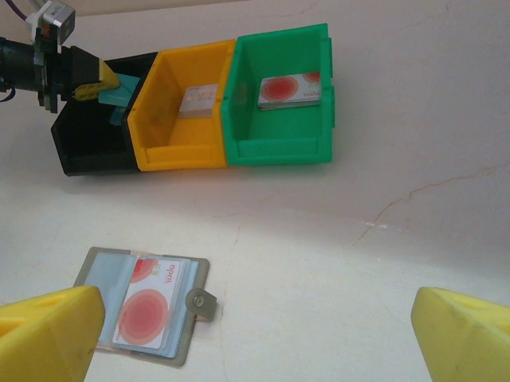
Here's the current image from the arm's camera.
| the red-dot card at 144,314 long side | 8.5 centimetres |
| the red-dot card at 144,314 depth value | 31.4 centimetres |
